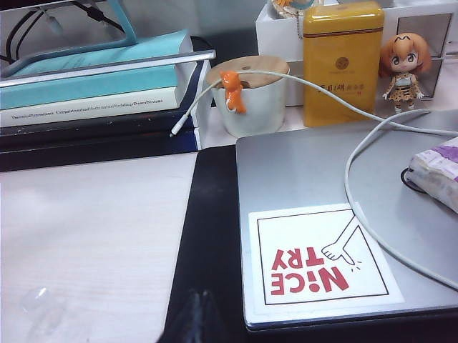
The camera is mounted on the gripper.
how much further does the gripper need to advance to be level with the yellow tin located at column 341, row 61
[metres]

About 0.323 m along the axis.

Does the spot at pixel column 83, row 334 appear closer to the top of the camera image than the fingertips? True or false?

False.

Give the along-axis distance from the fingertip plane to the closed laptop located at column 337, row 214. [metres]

0.148 m ahead.

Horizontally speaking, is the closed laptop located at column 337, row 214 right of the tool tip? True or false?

true

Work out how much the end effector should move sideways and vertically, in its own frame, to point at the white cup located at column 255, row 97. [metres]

Aligning the claw with the white cup located at column 255, row 97 in the gripper's frame takes 0.028 m to the right and 0.044 m down.

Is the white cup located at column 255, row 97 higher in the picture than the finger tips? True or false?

True.

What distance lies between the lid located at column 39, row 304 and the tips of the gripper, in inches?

About 9.0 in.

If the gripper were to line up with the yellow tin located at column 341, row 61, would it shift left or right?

Right, I think.

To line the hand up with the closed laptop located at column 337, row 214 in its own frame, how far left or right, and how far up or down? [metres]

The gripper should go 0.091 m to the right and 0.088 m down.

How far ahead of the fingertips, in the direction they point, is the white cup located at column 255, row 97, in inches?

12.1 in from the fingertips.

